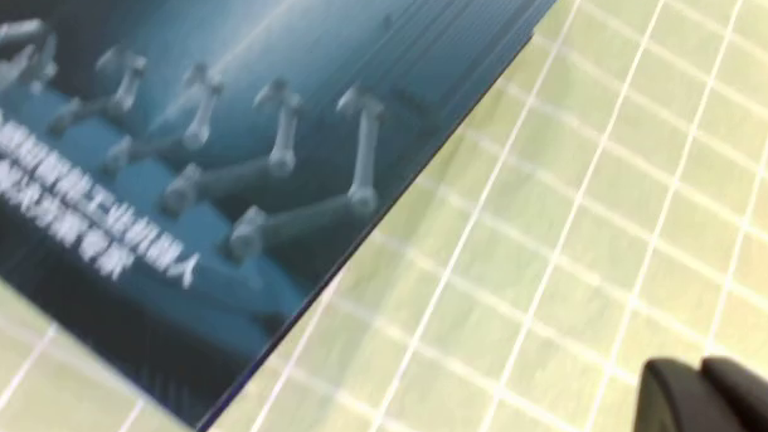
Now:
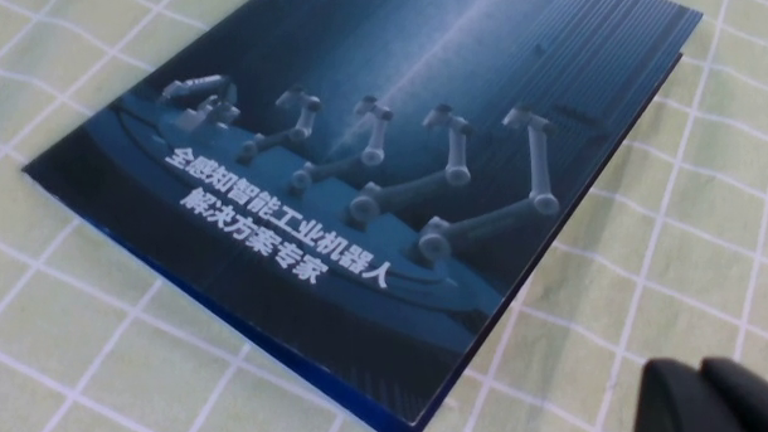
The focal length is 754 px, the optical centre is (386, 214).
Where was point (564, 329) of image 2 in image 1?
[368, 320]
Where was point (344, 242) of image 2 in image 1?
[155, 230]
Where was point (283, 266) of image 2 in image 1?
[86, 258]
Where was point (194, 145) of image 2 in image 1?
[5, 106]
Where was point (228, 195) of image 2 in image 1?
[37, 170]
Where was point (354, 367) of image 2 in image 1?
[149, 366]
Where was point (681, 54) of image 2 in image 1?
[531, 37]
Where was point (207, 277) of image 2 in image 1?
[7, 263]
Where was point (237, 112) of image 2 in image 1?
[55, 69]
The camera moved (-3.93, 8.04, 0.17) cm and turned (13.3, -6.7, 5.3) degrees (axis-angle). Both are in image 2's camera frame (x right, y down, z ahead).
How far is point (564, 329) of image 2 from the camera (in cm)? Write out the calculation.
Same point in image 1: (368, 320)
Lens distortion: small
With the camera's turn undone = (368, 320) rotated by (-13.3, 6.7, -5.3) degrees = (477, 506)
Shift in y = 506 - 329 = 177 px
Pixels from centre = 506 - 214 = 292 px
Depth = (focal length * move down - pixels from centre * move ahead) / shift = (754 * 8.04 - 292 * 0.17) / 177 = (6062.16 - 49.64) / 177 = 6012.52 / 177 = 34.0 cm
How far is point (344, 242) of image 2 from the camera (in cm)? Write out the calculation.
Same point in image 1: (155, 230)
Lens distortion: small
With the camera's turn undone = (155, 230) rotated by (-13.3, 6.7, -5.3) degrees = (253, 424)
Shift in y = 424 - 242 = 182 px
Pixels from centre = 424 - 214 = 210 px
Depth = (focal length * move down - pixels from centre * move ahead) / shift = (754 * 8.04 - 210 * 0.17) / 182 = (6062.16 - 35.7) / 182 = 6026.46 / 182 = 33.1 cm
